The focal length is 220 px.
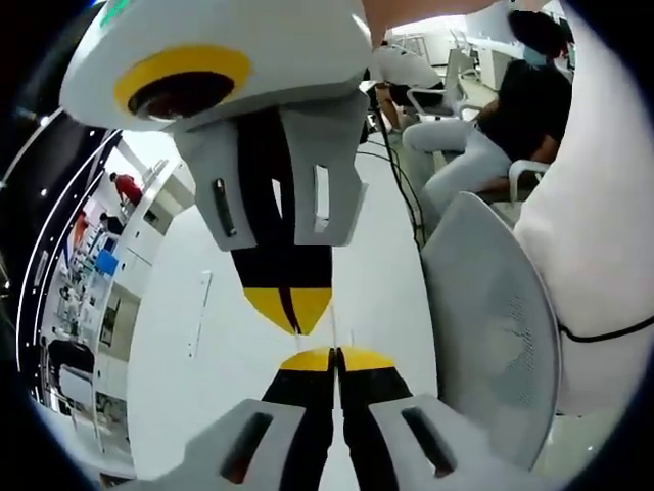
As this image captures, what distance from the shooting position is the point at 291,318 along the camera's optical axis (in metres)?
0.115

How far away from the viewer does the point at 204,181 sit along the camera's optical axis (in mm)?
80

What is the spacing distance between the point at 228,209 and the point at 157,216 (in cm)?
326.0

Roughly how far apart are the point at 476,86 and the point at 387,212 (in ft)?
10.936

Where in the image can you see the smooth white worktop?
[194, 409]

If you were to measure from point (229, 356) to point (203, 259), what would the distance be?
1.228 feet

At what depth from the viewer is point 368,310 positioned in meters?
0.369

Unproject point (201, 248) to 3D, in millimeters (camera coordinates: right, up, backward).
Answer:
(-480, -7, -691)

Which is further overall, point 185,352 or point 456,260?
point 185,352

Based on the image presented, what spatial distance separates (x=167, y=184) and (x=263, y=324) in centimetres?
290.2

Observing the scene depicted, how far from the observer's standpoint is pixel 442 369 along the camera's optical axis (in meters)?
0.287

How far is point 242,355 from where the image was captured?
0.403m

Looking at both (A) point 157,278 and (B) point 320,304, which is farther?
(A) point 157,278

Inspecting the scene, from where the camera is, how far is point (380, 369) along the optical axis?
0.079 meters

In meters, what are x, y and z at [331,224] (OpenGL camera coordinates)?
(-0.001, 0.009, -0.087)

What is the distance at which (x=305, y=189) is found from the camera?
81 mm

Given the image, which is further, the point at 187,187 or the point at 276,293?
the point at 187,187

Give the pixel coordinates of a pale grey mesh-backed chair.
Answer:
[491, 327]

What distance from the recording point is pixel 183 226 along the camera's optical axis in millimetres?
873
